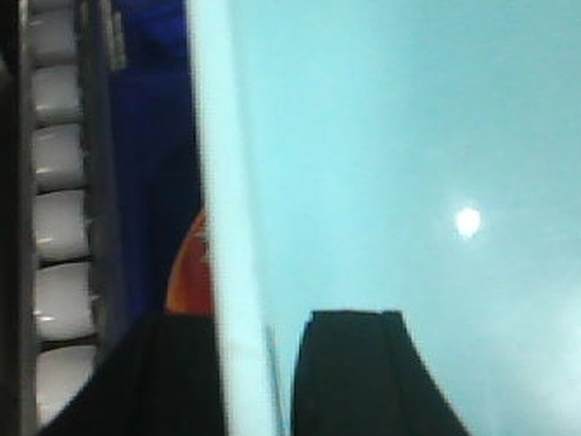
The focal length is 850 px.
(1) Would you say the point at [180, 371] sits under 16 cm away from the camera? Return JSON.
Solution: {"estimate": true}
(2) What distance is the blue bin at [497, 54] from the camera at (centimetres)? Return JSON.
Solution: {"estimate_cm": 20.6}
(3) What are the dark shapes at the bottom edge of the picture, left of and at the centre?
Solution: The gripper's fingers
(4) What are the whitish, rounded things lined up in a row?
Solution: Rollers, like those on a conveyor
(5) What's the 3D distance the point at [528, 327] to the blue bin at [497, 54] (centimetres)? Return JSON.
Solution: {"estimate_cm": 6.5}
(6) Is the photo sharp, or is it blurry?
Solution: It is rather blurry, with soft edges throughout.
